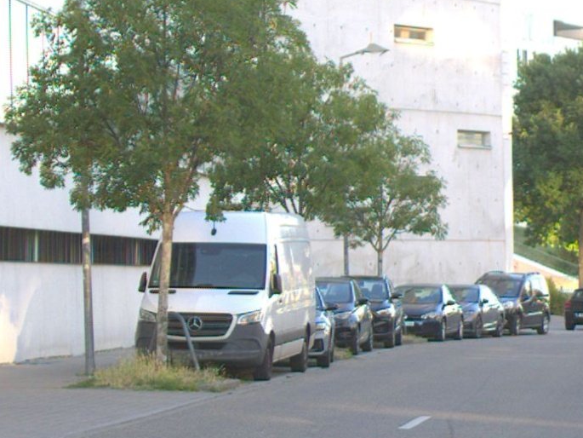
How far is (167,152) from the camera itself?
39189mm

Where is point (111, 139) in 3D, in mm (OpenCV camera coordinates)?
(-2475, -1088, 40104)

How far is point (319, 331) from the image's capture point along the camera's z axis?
1806 inches

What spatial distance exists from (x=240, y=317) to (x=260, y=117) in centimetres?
467

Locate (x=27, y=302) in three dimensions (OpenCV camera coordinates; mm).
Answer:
(-4412, 1389, 48807)

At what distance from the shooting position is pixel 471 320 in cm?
7385

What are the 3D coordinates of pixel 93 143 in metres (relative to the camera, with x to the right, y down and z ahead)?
(-2.72, -1.03, 40.01)

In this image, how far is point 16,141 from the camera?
48276 mm

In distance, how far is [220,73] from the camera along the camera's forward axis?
4069 centimetres

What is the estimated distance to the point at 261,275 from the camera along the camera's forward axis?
148ft

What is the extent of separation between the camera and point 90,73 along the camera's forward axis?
134 feet

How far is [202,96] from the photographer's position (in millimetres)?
39181

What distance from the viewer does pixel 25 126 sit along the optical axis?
49057 millimetres
